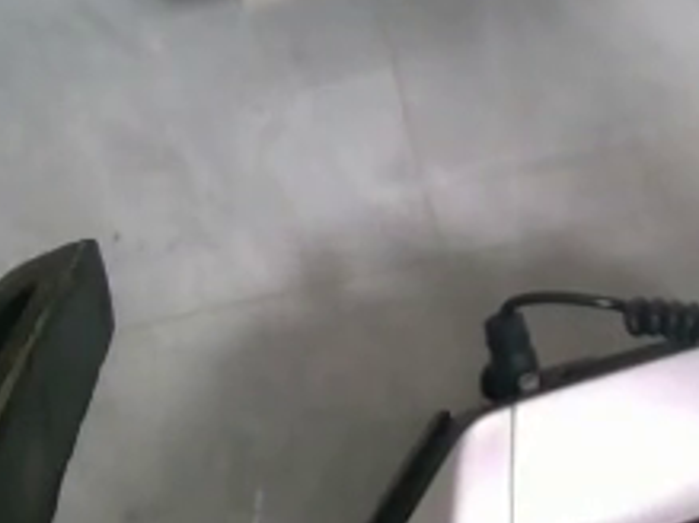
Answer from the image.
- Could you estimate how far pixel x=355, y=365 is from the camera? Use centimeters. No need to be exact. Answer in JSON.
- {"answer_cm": 76}
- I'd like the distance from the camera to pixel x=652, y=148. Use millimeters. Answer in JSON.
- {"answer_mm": 819}
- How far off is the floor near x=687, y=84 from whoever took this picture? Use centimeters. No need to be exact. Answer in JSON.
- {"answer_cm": 83}
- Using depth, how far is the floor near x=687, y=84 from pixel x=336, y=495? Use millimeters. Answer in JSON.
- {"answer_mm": 435}
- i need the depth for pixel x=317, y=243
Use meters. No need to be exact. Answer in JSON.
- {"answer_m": 0.77}
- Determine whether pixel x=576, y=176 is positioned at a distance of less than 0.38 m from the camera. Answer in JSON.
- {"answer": false}
